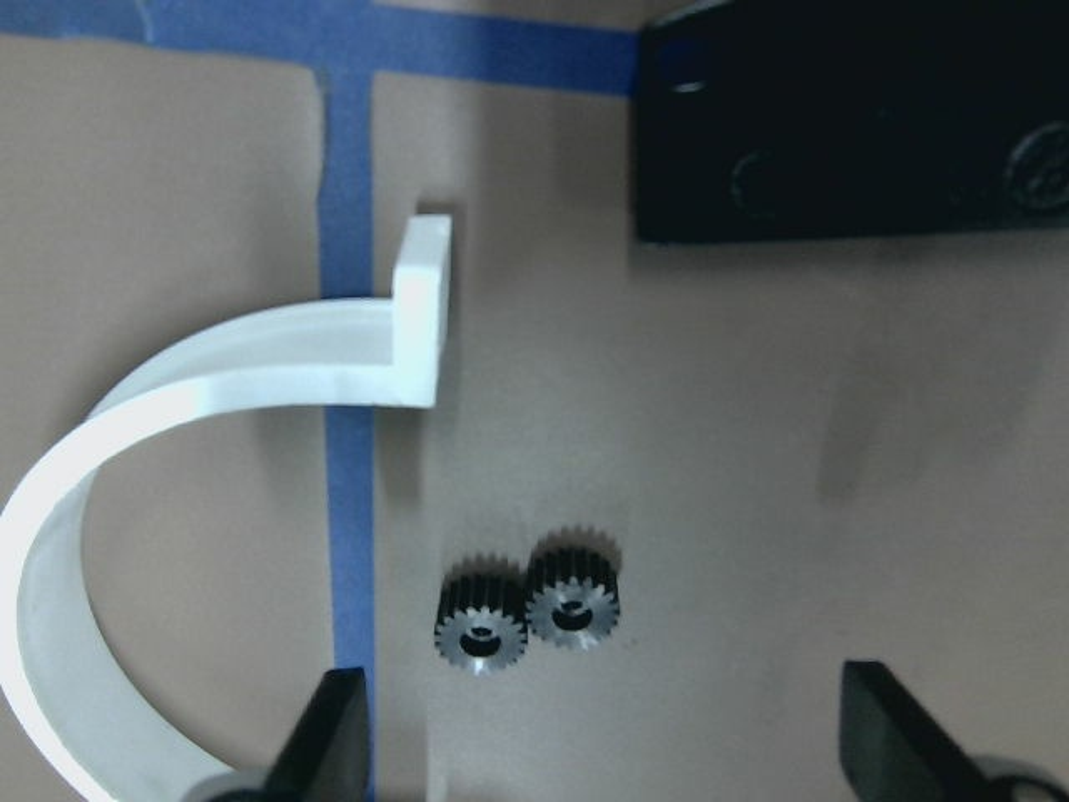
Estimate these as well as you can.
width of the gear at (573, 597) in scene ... 2.0 centimeters
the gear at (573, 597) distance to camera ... 17.3 centimeters
